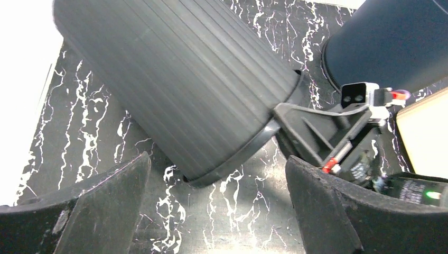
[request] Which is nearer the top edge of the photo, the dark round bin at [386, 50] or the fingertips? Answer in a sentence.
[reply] The dark round bin at [386, 50] is closer to the top edge than the fingertips.
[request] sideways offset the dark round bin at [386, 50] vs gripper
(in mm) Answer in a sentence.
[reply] Lining my fingers up with the dark round bin at [386, 50] takes a sideways move of 311 millimetres to the right.
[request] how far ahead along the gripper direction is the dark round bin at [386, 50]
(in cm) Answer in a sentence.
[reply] In the pointing direction, the distance still to close between the jaws and the dark round bin at [386, 50] is 30 centimetres.
